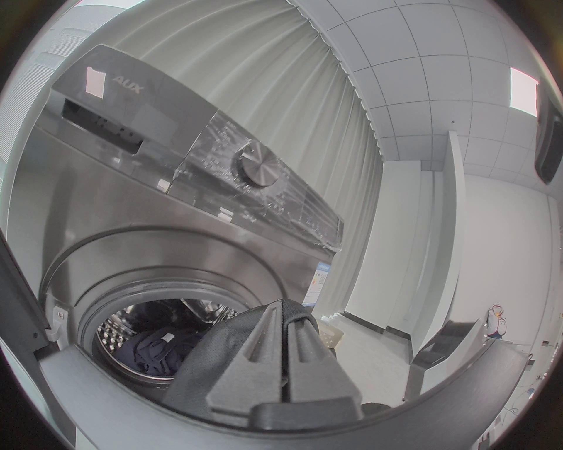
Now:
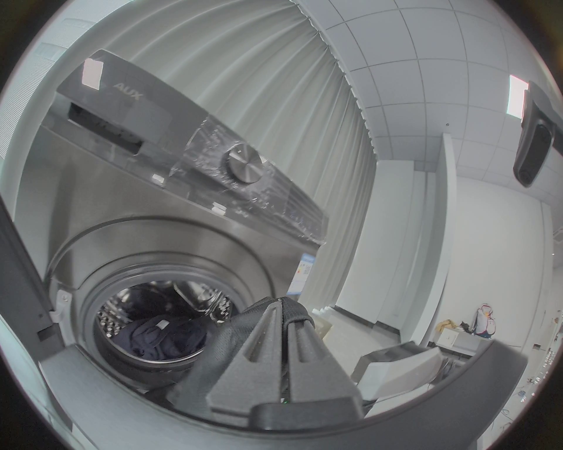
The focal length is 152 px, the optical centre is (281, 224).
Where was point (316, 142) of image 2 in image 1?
[323, 145]
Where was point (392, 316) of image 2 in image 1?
[402, 321]
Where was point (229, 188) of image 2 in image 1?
[242, 192]
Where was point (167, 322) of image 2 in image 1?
[173, 336]
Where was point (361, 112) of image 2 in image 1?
[366, 112]
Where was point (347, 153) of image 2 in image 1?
[354, 156]
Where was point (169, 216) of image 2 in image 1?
[173, 225]
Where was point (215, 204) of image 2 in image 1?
[221, 209]
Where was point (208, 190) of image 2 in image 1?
[216, 195]
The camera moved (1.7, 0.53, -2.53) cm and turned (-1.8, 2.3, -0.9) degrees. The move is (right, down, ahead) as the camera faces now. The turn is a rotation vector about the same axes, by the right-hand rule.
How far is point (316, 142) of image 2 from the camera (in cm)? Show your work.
In image 1: (323, 145)
Lens distortion: too large to triangulate
Depth by eye ≈ 114.1 cm
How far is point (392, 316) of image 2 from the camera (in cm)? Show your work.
In image 1: (402, 321)
Lens distortion: too large to triangulate
Depth by eye ≈ 178.6 cm
